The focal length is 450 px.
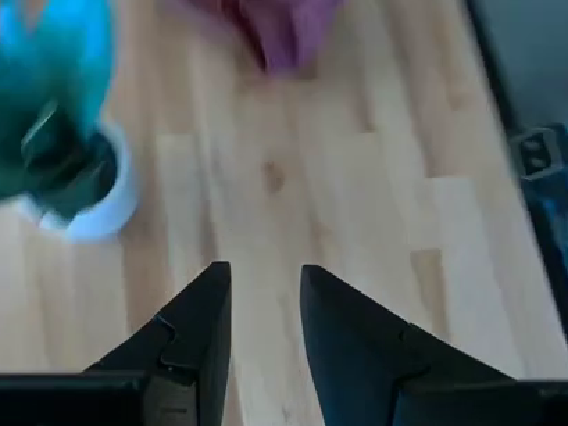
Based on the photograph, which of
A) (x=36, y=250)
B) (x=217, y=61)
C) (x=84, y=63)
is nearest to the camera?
(x=84, y=63)

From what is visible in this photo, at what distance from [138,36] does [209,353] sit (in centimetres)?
46.7

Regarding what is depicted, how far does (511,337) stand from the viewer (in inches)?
17.97

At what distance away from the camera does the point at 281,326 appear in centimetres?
41.6

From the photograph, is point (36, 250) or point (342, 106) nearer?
point (36, 250)

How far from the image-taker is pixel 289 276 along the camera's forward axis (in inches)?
16.86

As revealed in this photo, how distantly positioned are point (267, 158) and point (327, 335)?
37.2 cm

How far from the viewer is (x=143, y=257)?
406 mm

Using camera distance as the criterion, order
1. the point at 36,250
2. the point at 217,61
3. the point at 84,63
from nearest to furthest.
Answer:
the point at 84,63, the point at 36,250, the point at 217,61

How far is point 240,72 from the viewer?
1.537 feet

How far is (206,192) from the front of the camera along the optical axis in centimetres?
43.1

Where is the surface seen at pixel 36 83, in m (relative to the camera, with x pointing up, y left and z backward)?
(0.079, 0.150, -0.258)

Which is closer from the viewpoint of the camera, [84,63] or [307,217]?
[84,63]

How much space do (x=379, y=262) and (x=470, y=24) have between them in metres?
0.307

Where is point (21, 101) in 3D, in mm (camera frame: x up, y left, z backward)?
(68, 160, -257)

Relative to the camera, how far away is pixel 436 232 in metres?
0.467

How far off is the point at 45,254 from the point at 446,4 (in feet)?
1.700

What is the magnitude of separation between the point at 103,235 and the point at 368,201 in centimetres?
25.9

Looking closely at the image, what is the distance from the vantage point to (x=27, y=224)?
393mm

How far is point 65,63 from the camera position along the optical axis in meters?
0.252

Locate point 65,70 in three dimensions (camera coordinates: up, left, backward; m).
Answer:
(0.086, 0.130, -0.255)

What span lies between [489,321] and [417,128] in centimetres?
20.5

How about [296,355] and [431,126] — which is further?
[431,126]
